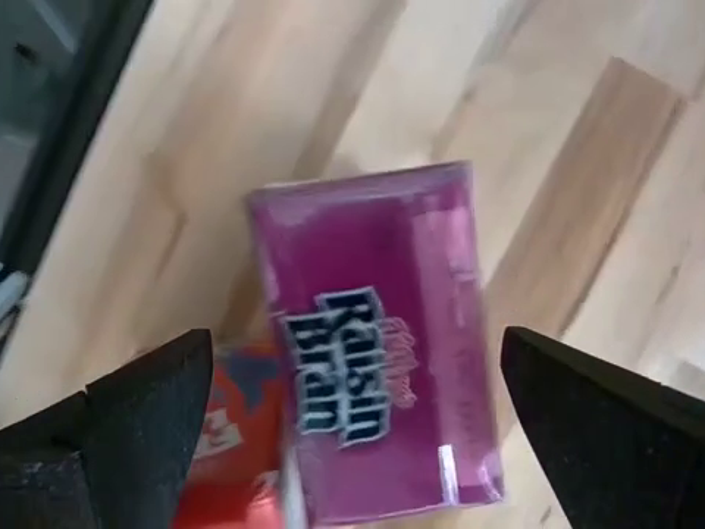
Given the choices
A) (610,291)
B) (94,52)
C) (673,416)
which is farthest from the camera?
(610,291)

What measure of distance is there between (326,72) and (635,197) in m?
0.15

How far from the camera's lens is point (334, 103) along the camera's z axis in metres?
0.21

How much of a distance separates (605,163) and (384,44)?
0.364ft

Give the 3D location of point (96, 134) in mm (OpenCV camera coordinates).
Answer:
(-113, -58, 202)

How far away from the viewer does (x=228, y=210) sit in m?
0.21

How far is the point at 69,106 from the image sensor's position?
19.8 centimetres

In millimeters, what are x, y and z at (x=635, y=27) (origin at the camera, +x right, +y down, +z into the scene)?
(121, -102, 213)

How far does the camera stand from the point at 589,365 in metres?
0.09

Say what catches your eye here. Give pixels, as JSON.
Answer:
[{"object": "magenta Raisin Bran box", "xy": [375, 341]}]

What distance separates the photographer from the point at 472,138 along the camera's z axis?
0.700 feet

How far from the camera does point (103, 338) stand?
0.21 meters

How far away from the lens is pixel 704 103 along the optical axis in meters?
0.22

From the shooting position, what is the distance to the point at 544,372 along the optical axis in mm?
92

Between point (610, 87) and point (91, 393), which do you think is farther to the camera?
point (610, 87)

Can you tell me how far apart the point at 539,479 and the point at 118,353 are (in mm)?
209

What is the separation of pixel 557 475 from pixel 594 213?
0.529 ft
